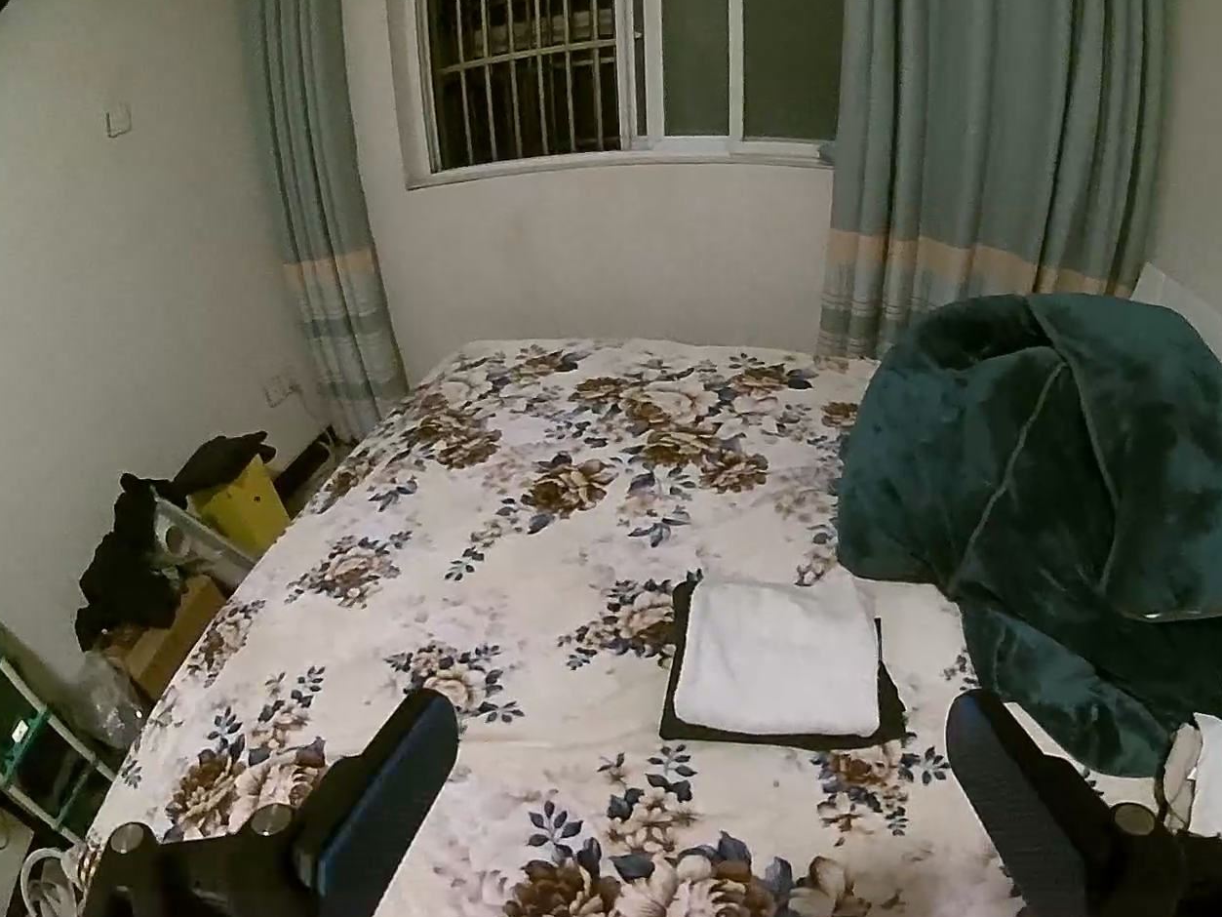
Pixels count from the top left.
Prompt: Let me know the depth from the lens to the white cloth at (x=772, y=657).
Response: 74.9 centimetres.

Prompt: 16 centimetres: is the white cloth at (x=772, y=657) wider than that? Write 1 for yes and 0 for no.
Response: 1

